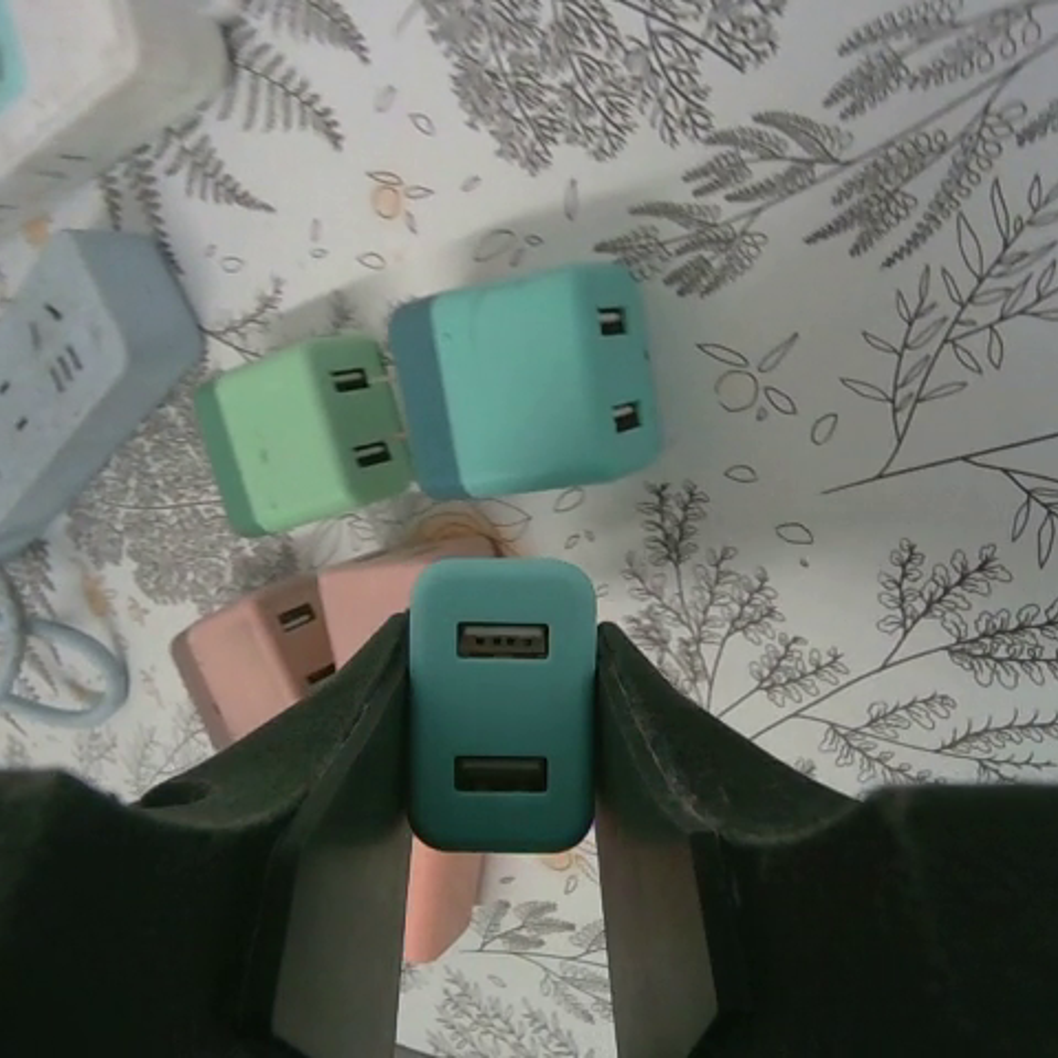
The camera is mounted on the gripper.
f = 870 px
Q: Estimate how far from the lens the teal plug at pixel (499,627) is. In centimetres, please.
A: about 12.0 centimetres
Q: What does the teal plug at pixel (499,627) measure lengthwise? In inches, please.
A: about 1.6 inches
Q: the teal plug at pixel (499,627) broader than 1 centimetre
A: yes
